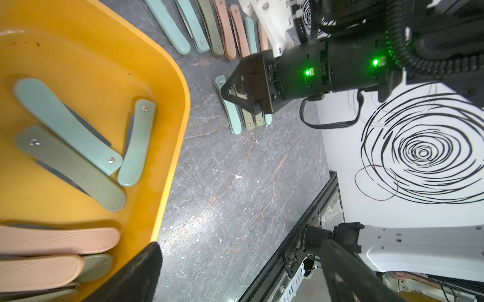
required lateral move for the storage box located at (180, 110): Left.
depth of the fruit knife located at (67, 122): 157 mm.
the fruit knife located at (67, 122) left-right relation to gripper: Left.
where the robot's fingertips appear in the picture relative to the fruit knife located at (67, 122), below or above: Below.
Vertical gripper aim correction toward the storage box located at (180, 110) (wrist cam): Up.
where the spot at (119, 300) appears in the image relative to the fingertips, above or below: Below.
